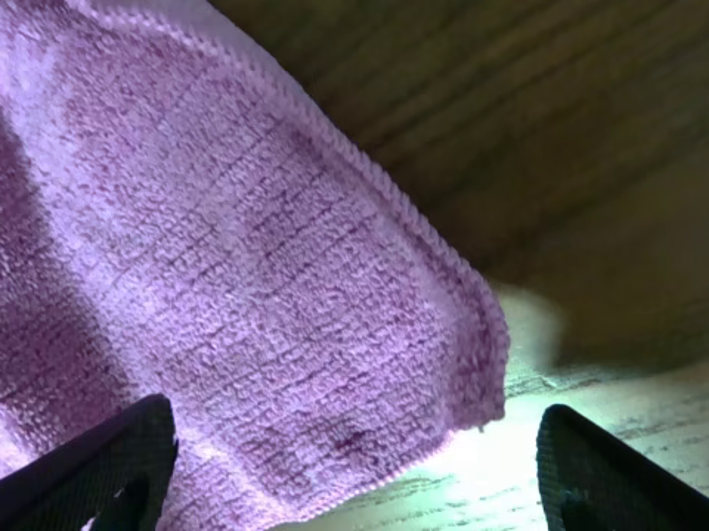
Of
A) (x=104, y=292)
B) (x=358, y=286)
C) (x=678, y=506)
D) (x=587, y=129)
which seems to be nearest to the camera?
(x=678, y=506)

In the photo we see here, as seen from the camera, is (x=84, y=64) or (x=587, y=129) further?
(x=84, y=64)

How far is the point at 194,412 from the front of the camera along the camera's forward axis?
137 millimetres

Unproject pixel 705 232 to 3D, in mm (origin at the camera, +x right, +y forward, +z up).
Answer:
(67, 91, 6)

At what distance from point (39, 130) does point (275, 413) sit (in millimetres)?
98

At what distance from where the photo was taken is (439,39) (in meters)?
0.098

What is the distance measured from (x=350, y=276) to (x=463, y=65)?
0.052m

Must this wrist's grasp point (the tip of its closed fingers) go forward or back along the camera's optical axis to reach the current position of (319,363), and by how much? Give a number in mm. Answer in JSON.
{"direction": "forward", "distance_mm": 26}

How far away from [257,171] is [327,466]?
0.079 metres

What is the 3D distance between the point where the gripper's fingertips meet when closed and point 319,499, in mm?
47

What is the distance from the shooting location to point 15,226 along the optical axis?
134 mm

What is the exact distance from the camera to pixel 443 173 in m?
0.104

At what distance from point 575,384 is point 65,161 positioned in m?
0.139

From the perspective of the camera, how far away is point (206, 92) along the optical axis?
111 mm

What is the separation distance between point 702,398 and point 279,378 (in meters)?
0.096

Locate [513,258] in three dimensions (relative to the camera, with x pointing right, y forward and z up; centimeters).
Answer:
(3.5, 10.4, 0.1)

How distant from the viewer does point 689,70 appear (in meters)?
0.085

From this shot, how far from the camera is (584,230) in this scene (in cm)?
9.8

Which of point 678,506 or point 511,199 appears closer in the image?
point 678,506

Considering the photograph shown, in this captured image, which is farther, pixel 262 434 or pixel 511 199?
pixel 262 434

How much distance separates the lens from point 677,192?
9.1 centimetres

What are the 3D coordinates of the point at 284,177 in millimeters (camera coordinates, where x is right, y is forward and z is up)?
(-17, 113, 21)

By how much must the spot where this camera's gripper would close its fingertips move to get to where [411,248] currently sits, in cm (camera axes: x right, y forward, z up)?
(1.3, 1.1, 3.8)

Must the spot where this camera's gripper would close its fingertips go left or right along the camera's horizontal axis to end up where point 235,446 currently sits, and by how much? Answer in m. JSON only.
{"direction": "left", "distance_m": 0.034}

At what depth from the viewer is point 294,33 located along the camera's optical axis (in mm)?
108

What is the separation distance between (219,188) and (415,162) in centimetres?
4.9

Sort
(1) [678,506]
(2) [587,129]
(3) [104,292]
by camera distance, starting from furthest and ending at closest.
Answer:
(3) [104,292]
(2) [587,129]
(1) [678,506]
